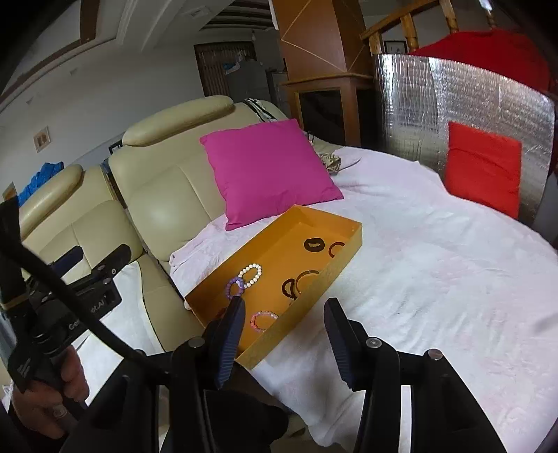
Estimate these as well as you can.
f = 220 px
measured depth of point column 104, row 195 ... 0.669 meters
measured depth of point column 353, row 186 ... 0.749 meters
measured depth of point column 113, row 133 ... 2.519 meters
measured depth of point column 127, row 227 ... 0.673 meters
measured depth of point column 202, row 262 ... 0.575 meters
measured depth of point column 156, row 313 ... 0.452 meters
